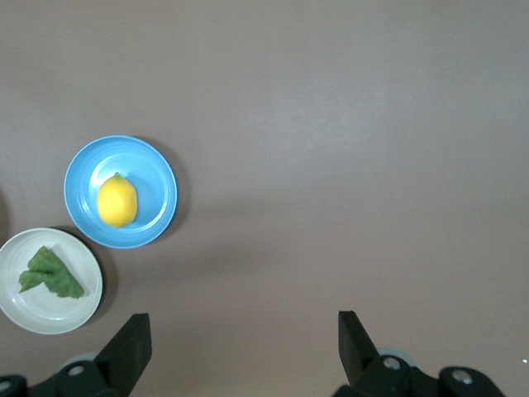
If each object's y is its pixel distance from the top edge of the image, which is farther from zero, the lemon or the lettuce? The lettuce
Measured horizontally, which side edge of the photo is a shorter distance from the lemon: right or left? Left
